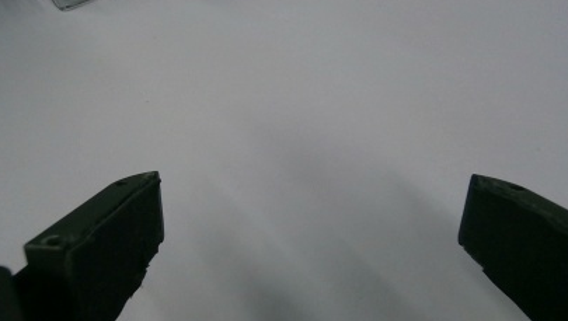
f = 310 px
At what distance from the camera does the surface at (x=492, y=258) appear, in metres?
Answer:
The depth is 0.08 m.
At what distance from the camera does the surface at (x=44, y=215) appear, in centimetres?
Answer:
Depth: 15 cm.
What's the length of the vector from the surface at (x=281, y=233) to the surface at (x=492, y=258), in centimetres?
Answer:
I'd say 8 cm.
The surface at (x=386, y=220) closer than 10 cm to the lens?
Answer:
no
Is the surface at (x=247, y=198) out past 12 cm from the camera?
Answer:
yes
